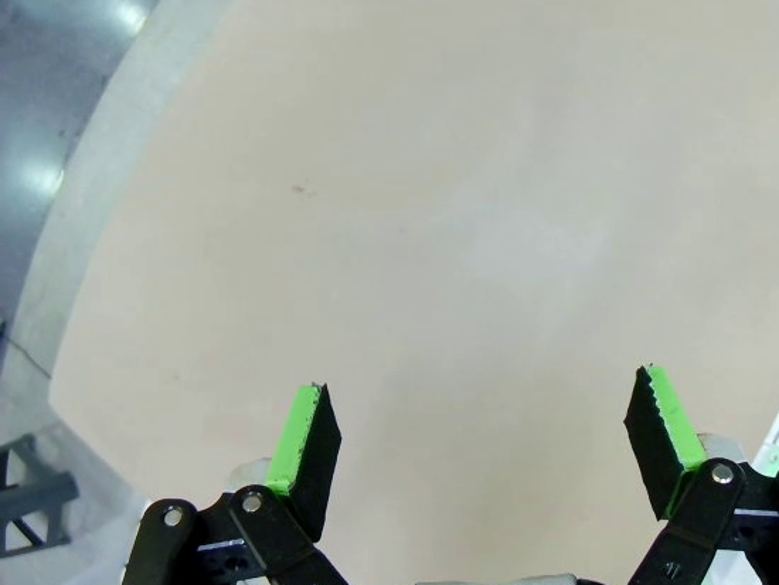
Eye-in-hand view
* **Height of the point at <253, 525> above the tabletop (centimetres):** 29.3
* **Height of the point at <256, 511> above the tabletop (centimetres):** 29.0
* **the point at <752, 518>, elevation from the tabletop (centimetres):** 29.0
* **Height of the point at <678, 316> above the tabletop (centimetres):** 0.0
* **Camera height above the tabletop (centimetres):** 38.0
